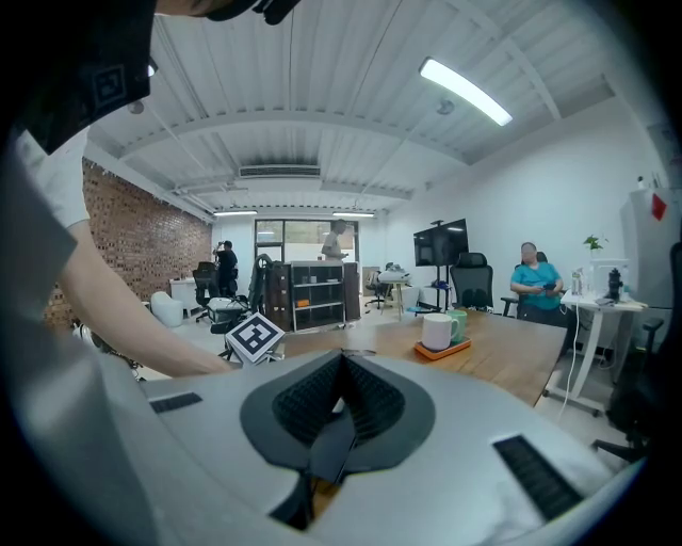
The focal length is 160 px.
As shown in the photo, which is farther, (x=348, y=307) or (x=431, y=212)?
(x=431, y=212)

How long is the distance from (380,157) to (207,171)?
3118 mm

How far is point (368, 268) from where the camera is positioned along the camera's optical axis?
173.17 inches

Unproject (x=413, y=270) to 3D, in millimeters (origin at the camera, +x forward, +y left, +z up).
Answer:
(3660, -1746, -25)

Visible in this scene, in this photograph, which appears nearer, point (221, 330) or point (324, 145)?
point (221, 330)

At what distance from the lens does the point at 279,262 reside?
183.4cm

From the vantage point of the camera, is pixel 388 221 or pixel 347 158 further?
pixel 388 221

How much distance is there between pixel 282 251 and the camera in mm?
4176

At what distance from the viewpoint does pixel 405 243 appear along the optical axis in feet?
12.76

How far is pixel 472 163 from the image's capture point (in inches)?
78.84

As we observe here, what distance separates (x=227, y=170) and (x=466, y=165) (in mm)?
4247

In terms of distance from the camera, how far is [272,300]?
5.911 feet

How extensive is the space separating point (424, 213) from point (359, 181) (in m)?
1.60

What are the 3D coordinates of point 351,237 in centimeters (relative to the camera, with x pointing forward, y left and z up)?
(424.4, -27.2, 85.5)

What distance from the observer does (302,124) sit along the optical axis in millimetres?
1487

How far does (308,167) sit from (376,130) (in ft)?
4.11

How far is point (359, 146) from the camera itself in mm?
2181
